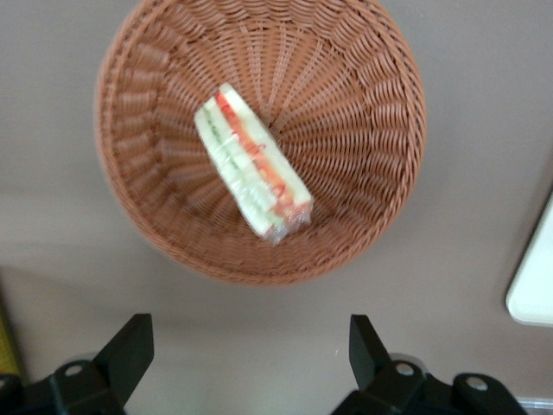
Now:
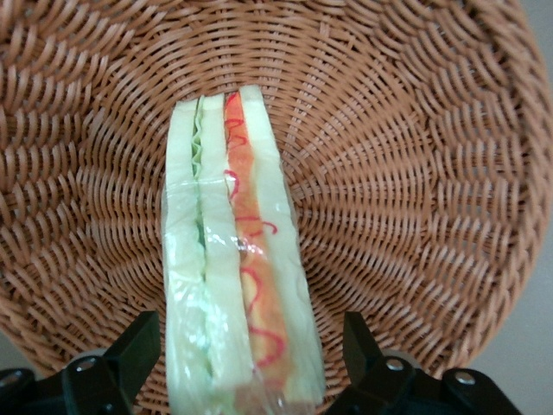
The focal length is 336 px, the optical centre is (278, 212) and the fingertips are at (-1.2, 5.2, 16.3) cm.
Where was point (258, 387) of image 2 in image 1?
[281, 204]
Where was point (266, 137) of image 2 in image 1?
[242, 106]
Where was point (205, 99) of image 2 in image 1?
[206, 104]
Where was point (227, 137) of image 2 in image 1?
[225, 116]
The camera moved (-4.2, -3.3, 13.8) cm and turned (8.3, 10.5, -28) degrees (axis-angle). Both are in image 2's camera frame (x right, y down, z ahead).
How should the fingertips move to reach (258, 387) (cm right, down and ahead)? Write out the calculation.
Match in image 1: (281, 204)
Lens distortion: small
With the camera's turn undone = (281, 204) rotated by (-8.3, -10.5, 28) degrees = (213, 239)
Parallax in y = 239 - 387 = -148 px
Pixels from centre = 239 - 212 = 27 px
Depth = (focal length · move down - pixels from centre · move ahead) / parallax = (336 · (-3.3) - 27 · 13.8) / (-148) = (-1108.8 - 372.6) / (-148) = -1481.4 / (-148) = 10.0 cm
Right of the camera = (x - centre x) · depth / focal length = (258 - 278) · 10.0 / 336 = -0.6 cm
Down from the camera = (y - centre y) · depth / focal length = (387 - 212) · 10.0 / 336 = 5.2 cm
Offset = (right, down, depth) - fingertips = (-0.6, 5.2, 10.0) - (-1.2, 5.2, 16.3) = (0.6, 0.0, -6.3) cm
Would closing now pinch that exact spot? no
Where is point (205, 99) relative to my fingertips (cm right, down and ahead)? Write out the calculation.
Match in image 1: (206, 104)
Lens distortion: small, but the point shifts too little to triangulate reliably
Estimated depth ≈ 17.4 cm
Right of the camera = (x - centre x) · depth / focal length = (205 - 278) · 17.4 / 336 = -3.8 cm
Down from the camera = (y - centre y) · depth / focal length = (99 - 212) · 17.4 / 336 = -5.9 cm
Offset = (right, down, depth) - fingertips = (-3.8, -5.9, 17.4) - (-1.2, 5.2, 16.3) = (-2.6, -11.1, 1.1) cm
Would closing now pinch that exact spot? no
